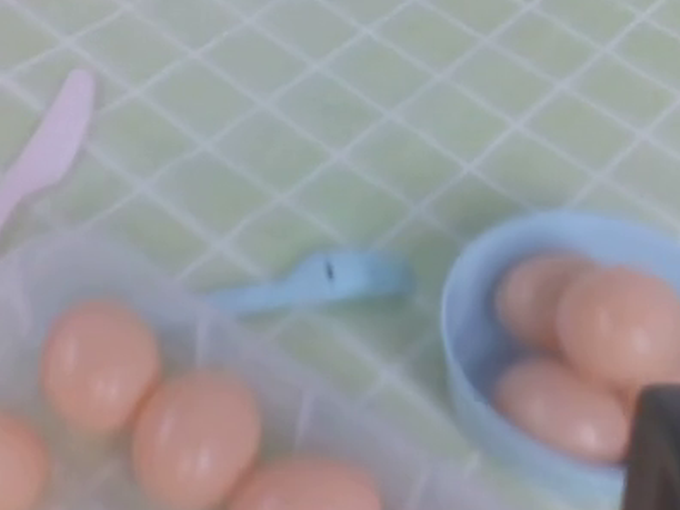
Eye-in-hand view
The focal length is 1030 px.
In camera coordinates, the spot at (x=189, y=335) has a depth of 38.8 cm.
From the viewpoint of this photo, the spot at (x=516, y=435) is 35.7 cm away.
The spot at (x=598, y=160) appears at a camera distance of 50.7 cm.
